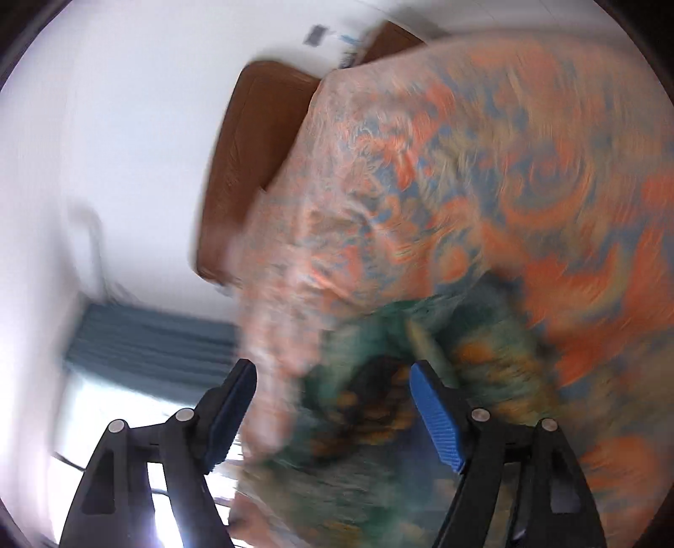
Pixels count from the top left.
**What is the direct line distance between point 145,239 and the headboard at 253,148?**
1.18m

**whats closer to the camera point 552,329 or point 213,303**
point 552,329

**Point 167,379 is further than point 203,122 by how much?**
0.50m

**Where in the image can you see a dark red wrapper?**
The camera can't see the dark red wrapper from here.

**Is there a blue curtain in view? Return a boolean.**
true

